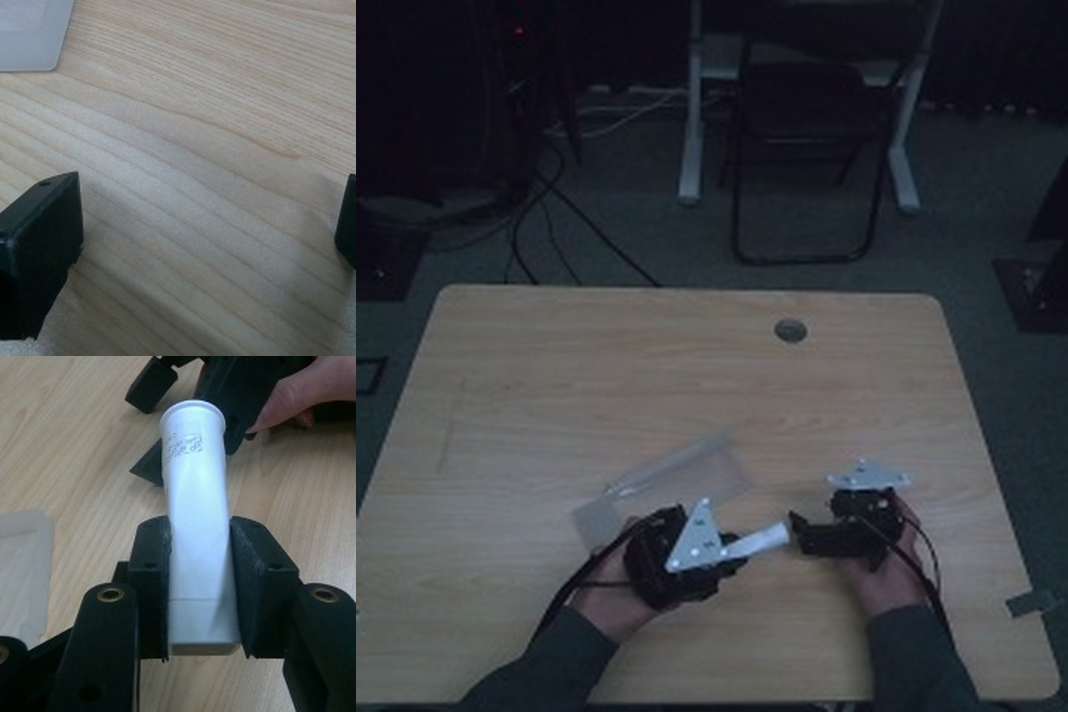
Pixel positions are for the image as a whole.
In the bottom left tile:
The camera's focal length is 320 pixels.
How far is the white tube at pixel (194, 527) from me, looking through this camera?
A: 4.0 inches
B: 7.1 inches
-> A: 4.0 inches
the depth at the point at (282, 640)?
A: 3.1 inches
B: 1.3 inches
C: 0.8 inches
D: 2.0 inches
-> A: 3.1 inches
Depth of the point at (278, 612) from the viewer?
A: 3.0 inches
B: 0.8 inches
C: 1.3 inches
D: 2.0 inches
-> A: 3.0 inches
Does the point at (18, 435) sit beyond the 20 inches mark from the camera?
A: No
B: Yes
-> A: No
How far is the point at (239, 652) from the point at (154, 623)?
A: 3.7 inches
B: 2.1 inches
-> A: 3.7 inches
